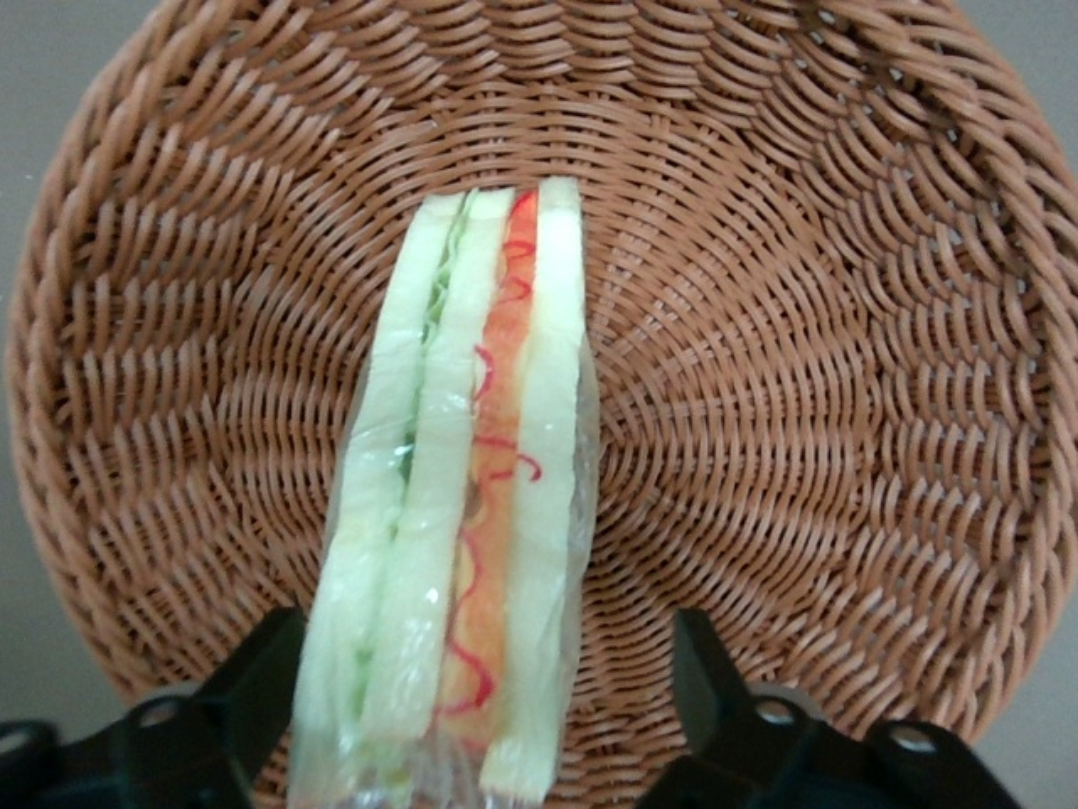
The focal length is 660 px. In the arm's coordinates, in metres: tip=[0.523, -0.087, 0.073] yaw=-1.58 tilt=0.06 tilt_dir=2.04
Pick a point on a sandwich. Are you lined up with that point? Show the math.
Sandwich: at (474, 508)
Spot straight below the gripper: (495, 622)
Offset right in the picture ≈ 0.000 m
Offset up in the picture ≈ 0.040 m
Picture right, in the arm's axes = (cos(yaw), sin(yaw)) = (cos(-1.58), sin(-1.58)) = (-0.009, -1.000)
Picture up, in the arm's axes = (-sin(yaw), cos(yaw)) = (1.000, -0.009)
Move = offset right × picture right + offset up × picture up = 0.000 × (-0.009, -1.000) + 0.040 × (1.000, -0.009) = (0.040, 0.000) m
Target = tip + move = (0.523, -0.087) + (0.040, 0.000) = (0.563, -0.087) m
Length of the move = √(0.040² + 0.000²) = 0.040 m
Lined up (within 0.02 m)? 0.040 ≥ 0.02, so no
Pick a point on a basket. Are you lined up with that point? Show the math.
Basket: at (809, 337)
Spot straight below the gripper: (495, 622)
Offset right in the picture ≈ 0.095 m
Offset up in the picture ≈ 0.065 m
Picture right, in the arm's axes = (cos(yaw), sin(yaw)) = (cos(-1.58), sin(-1.58)) = (-0.009, -1.000)
Picture up, in the arm's axes = (-sin(yaw), cos(yaw)) = (1.000, -0.009)
Move = offset right × picture right + offset up × picture up = 0.095 × (-0.009, -1.000) + 0.065 × (1.000, -0.009) = (0.064, -0.096) m
Target = tip + move = (0.523, -0.087) + (0.064, -0.096) = (0.587, -0.183) m
Length of the move = √(0.064² + (-0.096)²) = 0.115 m
Lined up (within 0.02 m)? 0.115 ≥ 0.02, so no
